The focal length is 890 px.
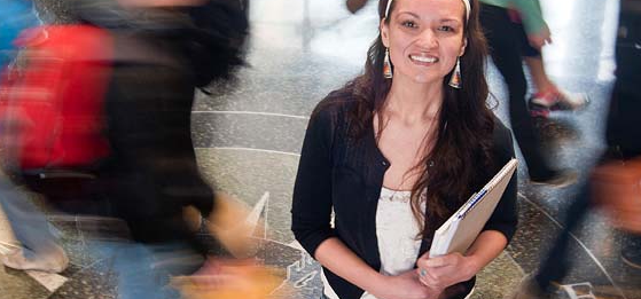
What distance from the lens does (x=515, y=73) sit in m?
4.61

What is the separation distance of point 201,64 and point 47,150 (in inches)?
21.0

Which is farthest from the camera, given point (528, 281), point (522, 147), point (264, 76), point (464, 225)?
point (264, 76)

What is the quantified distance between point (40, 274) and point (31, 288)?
0.34 ft

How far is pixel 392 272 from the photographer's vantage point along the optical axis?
2389mm

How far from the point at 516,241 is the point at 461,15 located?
7.94 feet

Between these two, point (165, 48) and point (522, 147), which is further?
point (522, 147)

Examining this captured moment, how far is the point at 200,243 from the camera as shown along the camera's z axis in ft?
9.82

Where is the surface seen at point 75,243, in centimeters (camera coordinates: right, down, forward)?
(-120, 46, 436)

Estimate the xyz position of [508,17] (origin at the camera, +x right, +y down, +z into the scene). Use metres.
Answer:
(0.94, -0.66, 4.48)

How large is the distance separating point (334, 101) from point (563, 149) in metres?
3.18

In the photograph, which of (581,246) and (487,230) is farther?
(581,246)

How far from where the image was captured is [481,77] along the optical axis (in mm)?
2340

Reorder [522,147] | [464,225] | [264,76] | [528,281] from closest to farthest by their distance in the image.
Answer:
1. [464,225]
2. [528,281]
3. [522,147]
4. [264,76]

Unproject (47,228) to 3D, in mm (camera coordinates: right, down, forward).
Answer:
(-1288, 373, 4196)

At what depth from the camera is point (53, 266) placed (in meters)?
4.14

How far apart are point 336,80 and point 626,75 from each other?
10.2 ft

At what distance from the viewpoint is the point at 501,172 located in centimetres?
226

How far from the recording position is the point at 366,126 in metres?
2.29

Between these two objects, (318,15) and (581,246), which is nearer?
(581,246)

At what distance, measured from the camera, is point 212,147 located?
17.1ft

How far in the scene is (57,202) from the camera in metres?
2.82

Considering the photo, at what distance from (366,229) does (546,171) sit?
8.98ft
